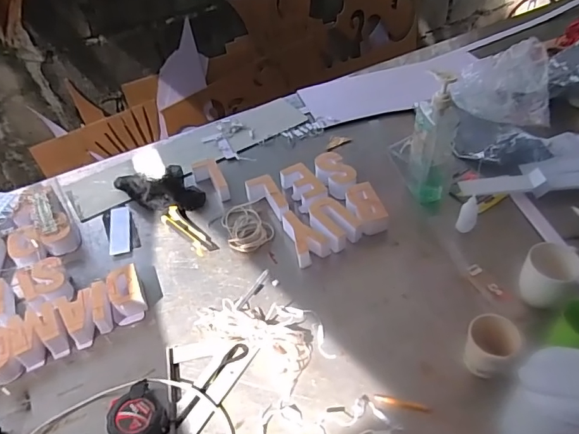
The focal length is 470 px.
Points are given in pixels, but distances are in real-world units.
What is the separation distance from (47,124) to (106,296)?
1.220 metres

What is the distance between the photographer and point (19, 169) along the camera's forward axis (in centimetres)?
186.1

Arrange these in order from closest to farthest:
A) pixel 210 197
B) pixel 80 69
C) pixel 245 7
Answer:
pixel 210 197
pixel 80 69
pixel 245 7

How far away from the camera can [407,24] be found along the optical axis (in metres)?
2.605

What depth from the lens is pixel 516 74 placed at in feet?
4.039

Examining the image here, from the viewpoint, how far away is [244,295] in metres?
0.875

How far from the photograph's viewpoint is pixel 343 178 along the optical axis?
3.428 ft

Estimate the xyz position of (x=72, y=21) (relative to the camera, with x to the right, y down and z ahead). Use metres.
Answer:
(-0.753, -0.682, 1.661)

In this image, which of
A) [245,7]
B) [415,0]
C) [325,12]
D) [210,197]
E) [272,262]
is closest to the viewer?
[272,262]

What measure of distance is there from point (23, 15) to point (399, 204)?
136.1 centimetres

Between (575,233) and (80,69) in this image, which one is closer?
(575,233)

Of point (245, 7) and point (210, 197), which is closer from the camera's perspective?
point (210, 197)

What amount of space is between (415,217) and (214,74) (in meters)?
1.324

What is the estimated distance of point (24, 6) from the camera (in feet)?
5.031

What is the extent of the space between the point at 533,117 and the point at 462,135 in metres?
0.201

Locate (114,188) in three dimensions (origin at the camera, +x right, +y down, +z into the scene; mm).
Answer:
(-419, -69, 1144)

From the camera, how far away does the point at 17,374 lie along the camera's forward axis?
802 mm

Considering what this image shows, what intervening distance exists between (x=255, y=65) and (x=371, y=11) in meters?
0.722

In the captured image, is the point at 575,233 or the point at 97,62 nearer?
the point at 575,233

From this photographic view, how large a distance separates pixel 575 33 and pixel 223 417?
1.617m

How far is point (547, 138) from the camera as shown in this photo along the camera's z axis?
117.7 centimetres

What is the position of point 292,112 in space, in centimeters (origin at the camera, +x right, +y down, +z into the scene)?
(1.0, -29.1, 130.3)

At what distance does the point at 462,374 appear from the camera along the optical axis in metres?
0.756
